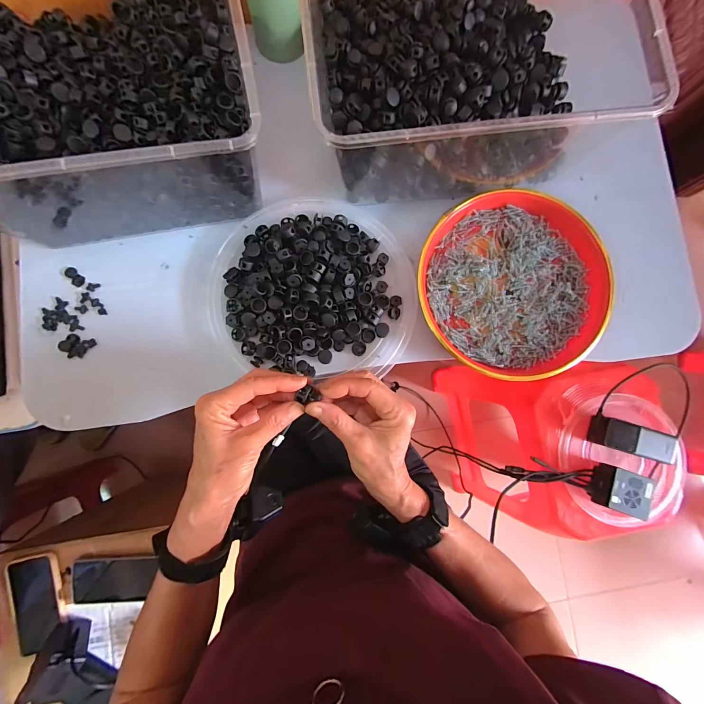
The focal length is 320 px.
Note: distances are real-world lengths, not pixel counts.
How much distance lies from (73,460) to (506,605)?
4.138 feet

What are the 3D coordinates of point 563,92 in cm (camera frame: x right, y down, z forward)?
(23.3, -28.5, 35.1)

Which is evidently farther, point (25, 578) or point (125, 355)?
point (25, 578)

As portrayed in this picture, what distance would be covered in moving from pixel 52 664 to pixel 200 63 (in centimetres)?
84.6

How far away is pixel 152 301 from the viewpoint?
37.3cm

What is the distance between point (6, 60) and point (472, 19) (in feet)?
1.634

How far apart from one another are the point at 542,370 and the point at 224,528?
0.370 meters

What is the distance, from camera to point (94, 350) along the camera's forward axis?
361mm

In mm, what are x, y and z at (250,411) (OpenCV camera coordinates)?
(-91, 54, 288)

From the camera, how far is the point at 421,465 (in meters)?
0.492

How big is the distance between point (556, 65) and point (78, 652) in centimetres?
104.5

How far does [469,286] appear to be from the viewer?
38.5cm

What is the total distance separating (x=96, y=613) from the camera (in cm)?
58.9

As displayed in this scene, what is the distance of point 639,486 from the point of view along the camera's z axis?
568 mm

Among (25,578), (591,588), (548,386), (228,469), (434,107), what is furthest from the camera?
(591,588)

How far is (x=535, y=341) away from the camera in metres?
0.378

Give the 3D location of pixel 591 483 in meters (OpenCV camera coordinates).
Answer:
(0.452, 0.248, 0.604)

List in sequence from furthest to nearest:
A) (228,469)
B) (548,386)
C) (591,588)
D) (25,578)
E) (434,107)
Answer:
(591,588)
(25,578)
(548,386)
(434,107)
(228,469)

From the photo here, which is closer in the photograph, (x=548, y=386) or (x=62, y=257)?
(x=62, y=257)

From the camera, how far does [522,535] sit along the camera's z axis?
1116mm

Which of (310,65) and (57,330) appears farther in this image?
(57,330)

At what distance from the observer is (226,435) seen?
0.250 metres

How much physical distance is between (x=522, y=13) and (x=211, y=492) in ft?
1.943
